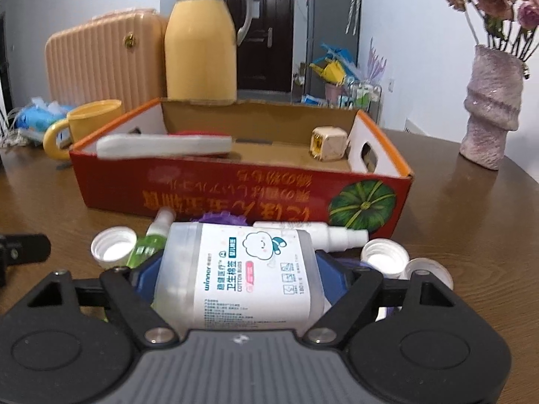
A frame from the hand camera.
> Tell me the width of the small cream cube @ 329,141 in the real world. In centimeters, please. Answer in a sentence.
To grasp the small cream cube @ 329,141, the gripper must open about 5.3 centimetres.
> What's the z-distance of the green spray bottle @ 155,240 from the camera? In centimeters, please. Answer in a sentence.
Relative to the camera, the green spray bottle @ 155,240 sits at a depth of 19.5 centimetres.
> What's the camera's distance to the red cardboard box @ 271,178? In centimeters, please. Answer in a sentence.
The red cardboard box @ 271,178 sits 21.5 centimetres from the camera.
